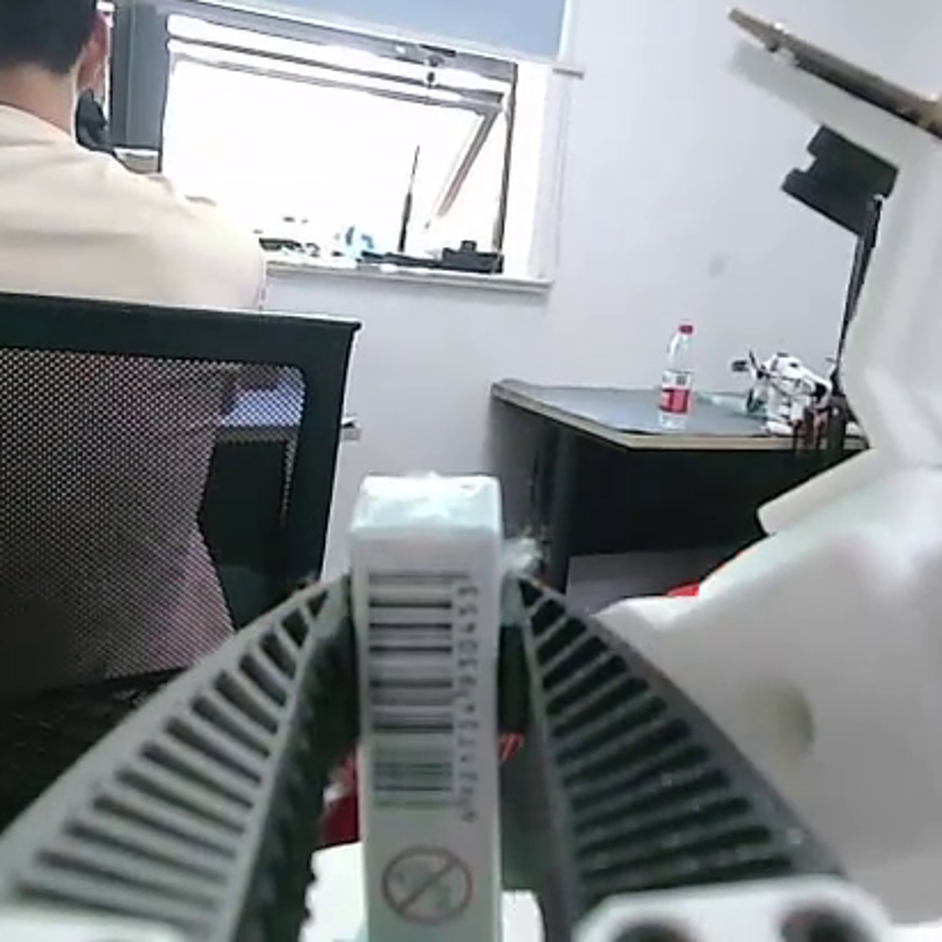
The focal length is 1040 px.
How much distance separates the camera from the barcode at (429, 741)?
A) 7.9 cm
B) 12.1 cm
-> B
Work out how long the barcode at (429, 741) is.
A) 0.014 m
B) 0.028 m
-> B
